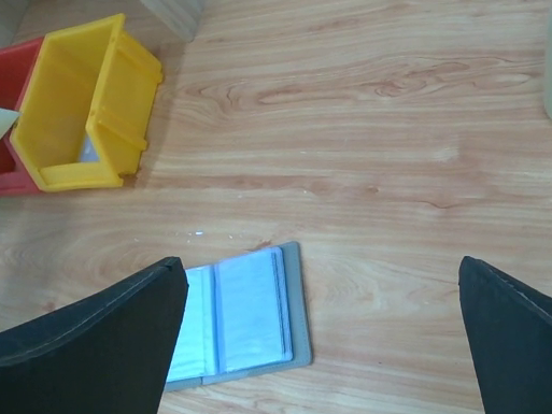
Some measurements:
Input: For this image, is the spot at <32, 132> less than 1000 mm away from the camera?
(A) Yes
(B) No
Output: (A) Yes
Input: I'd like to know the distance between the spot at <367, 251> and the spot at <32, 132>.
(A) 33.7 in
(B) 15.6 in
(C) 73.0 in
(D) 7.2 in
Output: (B) 15.6 in
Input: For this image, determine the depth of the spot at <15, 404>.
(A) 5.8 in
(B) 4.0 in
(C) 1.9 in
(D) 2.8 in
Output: (D) 2.8 in
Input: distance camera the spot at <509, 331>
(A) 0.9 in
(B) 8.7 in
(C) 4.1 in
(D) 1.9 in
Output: (C) 4.1 in
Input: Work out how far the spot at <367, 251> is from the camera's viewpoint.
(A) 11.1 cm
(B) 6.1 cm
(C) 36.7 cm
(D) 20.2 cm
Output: (C) 36.7 cm
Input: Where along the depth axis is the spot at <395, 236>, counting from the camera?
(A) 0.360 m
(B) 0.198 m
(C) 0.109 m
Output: (A) 0.360 m
